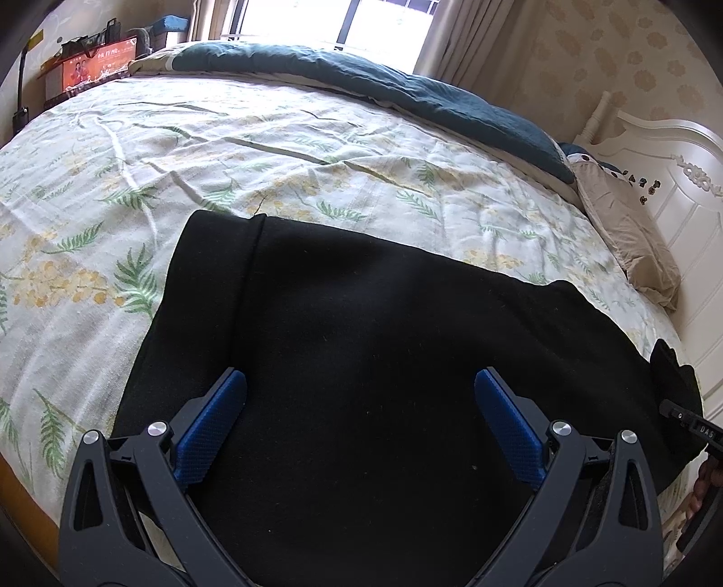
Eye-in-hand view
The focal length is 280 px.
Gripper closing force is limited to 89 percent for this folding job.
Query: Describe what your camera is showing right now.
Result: A black garment is laid out on a bed with a leaf-patterned sheet, with blue-padded gripper fingers in front of it, a white headboard and pillow to the right, and a bright window behind.
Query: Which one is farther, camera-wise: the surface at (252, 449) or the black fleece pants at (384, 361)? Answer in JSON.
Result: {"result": "black fleece pants at (384, 361)"}
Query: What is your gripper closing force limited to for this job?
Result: The gripper closing force is limited to 89 percent.
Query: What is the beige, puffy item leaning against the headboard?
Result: A pillow
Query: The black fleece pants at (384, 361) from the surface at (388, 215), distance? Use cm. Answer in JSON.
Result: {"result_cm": 15.6}
